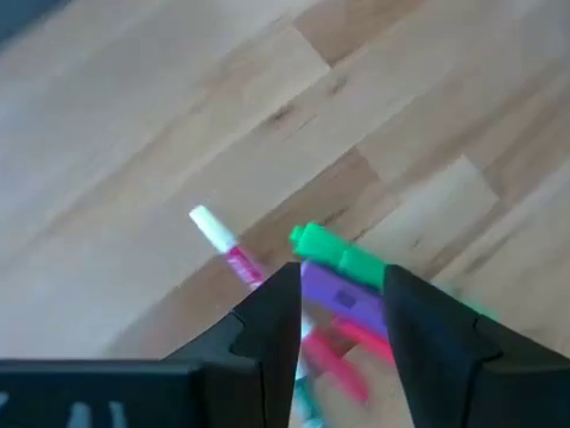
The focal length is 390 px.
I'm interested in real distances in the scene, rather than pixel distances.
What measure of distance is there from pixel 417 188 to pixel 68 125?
0.20 meters

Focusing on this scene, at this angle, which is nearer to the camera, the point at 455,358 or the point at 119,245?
the point at 455,358

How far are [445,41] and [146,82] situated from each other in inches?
7.04

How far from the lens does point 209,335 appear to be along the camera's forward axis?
0.07m

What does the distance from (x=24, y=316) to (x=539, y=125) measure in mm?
313

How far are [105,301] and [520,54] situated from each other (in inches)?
11.14

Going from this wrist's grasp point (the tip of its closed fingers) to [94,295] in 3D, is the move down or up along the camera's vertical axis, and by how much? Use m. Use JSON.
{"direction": "down", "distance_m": 0.024}

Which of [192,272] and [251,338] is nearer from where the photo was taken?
[251,338]

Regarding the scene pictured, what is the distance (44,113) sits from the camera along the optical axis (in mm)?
223

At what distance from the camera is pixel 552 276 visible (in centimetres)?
21.4

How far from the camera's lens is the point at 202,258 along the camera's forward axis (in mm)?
215

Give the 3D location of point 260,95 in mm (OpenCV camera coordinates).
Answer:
(-13, -68, 224)

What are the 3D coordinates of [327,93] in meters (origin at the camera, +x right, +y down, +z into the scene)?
(0.025, -0.070, 0.224)

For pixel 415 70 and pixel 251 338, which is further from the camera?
pixel 415 70

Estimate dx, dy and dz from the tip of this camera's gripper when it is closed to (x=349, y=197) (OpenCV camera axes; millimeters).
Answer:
(19, -29, 110)

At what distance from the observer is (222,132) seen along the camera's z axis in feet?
0.73

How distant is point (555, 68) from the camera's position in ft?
0.74

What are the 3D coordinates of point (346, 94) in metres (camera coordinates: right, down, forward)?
(0.036, -0.070, 0.224)

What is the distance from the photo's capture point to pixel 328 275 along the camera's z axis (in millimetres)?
201

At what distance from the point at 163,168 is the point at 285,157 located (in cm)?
6.8

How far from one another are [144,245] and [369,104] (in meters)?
0.15

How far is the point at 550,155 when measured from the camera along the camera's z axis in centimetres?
22.0

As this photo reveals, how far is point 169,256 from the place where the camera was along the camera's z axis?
21.6 cm

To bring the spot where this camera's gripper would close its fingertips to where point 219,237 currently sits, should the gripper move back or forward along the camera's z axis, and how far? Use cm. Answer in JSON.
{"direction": "forward", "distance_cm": 10.3}

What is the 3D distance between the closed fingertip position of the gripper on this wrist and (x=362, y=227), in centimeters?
11.2
